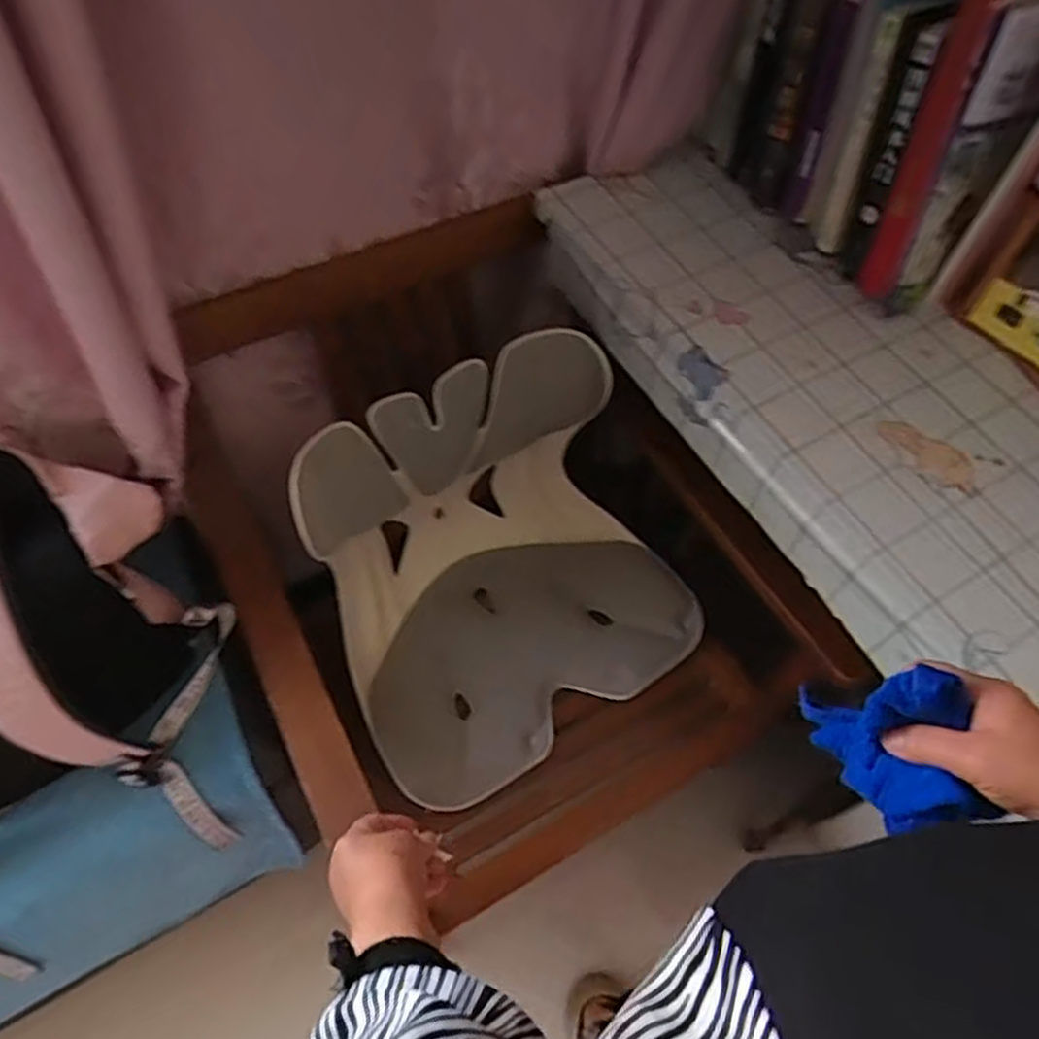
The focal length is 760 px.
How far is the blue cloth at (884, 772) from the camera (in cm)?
42.7
